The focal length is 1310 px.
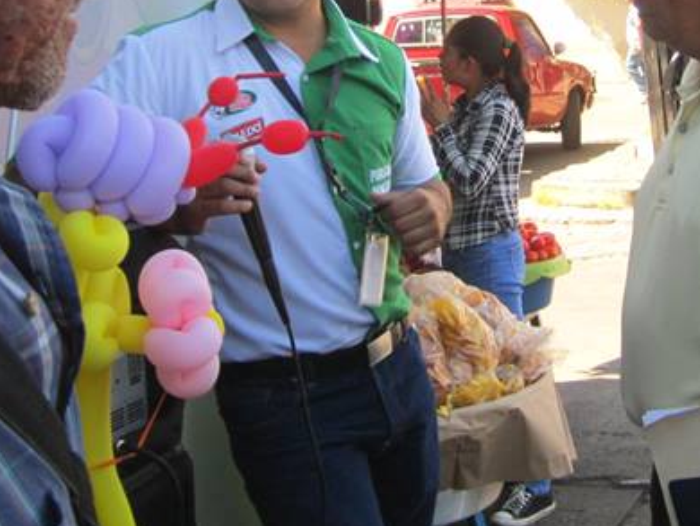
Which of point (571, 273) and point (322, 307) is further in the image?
point (571, 273)

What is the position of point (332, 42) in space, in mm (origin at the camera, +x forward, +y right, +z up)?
(2917, -39, 496)

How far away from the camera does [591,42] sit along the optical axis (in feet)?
93.7

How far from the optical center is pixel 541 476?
3.65 m

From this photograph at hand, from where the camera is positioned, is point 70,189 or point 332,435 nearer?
point 70,189

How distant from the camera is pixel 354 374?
2.75 meters

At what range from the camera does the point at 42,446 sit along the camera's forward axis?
1.04 meters

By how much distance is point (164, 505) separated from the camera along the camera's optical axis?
2540mm

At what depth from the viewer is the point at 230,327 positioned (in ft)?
8.98

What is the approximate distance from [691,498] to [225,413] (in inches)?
37.5

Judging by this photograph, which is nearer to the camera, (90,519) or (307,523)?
(90,519)

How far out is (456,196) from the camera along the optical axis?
535cm

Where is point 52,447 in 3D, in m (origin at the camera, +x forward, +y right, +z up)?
(1.05, -0.23, -0.14)

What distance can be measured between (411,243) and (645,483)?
308cm

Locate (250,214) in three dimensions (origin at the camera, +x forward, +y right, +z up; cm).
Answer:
(265, -20, 10)

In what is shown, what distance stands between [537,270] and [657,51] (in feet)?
15.4

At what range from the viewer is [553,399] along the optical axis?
3.82 meters

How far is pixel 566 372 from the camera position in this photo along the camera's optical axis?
286 inches

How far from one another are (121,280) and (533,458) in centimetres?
197

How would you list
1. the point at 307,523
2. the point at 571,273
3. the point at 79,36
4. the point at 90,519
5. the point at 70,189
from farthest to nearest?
the point at 571,273
the point at 79,36
the point at 307,523
the point at 70,189
the point at 90,519

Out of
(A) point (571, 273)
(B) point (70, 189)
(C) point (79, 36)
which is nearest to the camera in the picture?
(B) point (70, 189)

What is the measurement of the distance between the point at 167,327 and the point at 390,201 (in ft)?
3.37

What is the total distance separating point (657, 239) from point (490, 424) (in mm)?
1178
